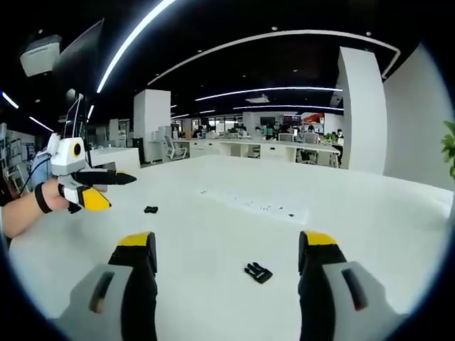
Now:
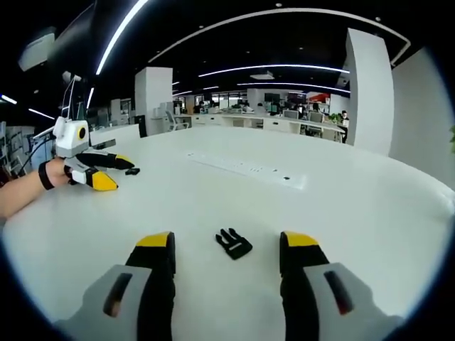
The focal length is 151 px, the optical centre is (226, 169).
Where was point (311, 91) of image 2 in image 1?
[305, 112]
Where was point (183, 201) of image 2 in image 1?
[208, 241]
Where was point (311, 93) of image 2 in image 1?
[305, 114]
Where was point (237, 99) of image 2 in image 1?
[233, 123]
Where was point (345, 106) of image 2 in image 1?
[340, 124]
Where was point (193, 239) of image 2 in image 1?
[226, 272]
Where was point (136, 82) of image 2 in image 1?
[135, 103]
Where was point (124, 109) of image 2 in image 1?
[122, 130]
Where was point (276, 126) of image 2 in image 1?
[273, 151]
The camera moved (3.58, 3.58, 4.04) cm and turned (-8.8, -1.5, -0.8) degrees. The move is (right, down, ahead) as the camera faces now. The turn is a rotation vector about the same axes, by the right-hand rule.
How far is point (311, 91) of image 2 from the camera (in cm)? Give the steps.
Same point in image 1: (305, 112)
Lens distortion: too large to triangulate
Depth by eye ≈ 430.9 cm
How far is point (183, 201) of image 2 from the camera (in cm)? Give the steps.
Same point in image 1: (208, 241)
Lens distortion: too large to triangulate
Depth by eye ≈ 19.9 cm
